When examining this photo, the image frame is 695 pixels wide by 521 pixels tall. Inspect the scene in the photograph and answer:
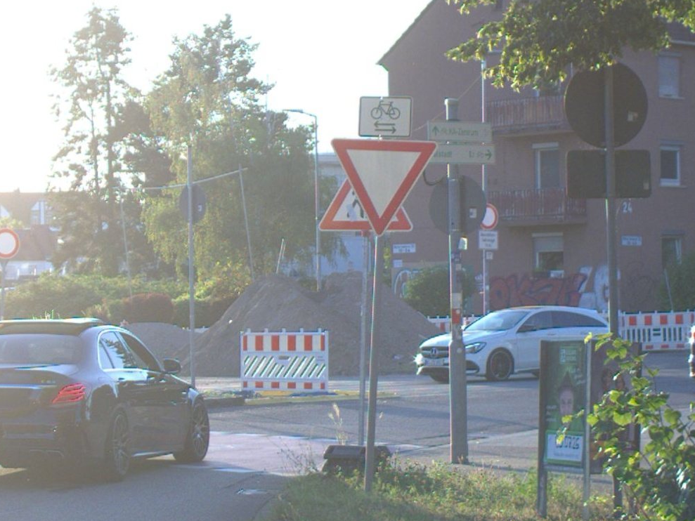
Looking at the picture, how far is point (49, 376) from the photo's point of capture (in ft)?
66.7

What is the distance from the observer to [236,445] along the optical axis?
26.7m

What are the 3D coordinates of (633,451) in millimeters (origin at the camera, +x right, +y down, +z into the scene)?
(1610, 1073, 13652)

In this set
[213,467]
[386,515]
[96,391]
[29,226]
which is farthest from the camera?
[29,226]

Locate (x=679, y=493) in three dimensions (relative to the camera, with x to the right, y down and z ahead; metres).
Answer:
(1.82, 1.27, 13.33)

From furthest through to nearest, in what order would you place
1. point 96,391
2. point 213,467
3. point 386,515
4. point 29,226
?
point 29,226 > point 213,467 > point 96,391 > point 386,515

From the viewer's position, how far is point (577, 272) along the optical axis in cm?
7545

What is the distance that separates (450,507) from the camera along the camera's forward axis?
57.6 ft

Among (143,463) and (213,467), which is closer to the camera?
(143,463)

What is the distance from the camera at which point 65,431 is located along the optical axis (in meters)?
20.0

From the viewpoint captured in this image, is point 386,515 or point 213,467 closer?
point 386,515

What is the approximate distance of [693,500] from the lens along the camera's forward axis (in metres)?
13.3

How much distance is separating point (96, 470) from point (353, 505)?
4.04 meters

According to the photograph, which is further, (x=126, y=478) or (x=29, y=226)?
(x=29, y=226)

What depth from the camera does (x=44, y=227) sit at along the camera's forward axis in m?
46.8

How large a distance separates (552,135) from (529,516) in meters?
59.7

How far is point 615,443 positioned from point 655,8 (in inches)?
132

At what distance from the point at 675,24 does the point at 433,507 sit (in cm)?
393

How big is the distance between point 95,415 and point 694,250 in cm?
5707

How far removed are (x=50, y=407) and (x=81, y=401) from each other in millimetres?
291

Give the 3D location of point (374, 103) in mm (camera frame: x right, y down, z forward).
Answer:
(204, -1161, 17967)

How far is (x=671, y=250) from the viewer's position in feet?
245

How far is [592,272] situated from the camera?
74.8m
